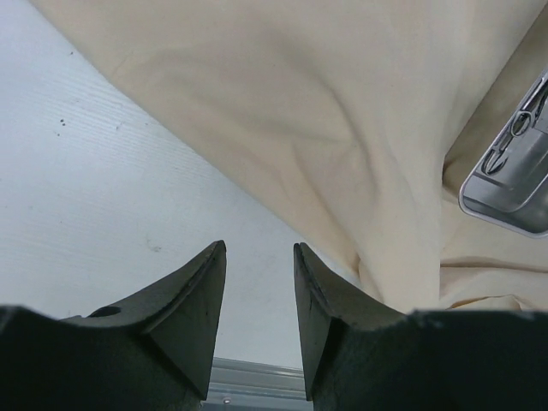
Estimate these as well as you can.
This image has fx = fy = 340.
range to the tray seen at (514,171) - 15in.
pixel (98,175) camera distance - 11in.
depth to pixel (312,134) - 12in.
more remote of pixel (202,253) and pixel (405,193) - Pixel (405,193).
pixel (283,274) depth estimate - 15in.
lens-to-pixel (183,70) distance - 10in.
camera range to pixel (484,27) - 11in.
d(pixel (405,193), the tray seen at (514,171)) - 7in.
